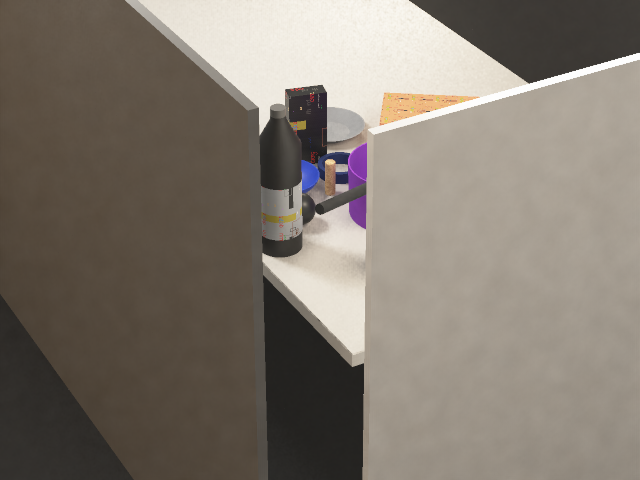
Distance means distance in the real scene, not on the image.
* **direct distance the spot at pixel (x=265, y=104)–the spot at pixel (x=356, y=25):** 0.47 m
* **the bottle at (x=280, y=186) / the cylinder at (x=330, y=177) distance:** 0.28 m
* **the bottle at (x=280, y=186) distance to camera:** 3.27 m
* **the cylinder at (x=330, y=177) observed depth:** 3.52 m
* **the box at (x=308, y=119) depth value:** 3.60 m
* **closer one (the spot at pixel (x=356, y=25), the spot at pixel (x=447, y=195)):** The spot at pixel (x=447, y=195)
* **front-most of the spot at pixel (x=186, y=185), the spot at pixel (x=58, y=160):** The spot at pixel (x=186, y=185)
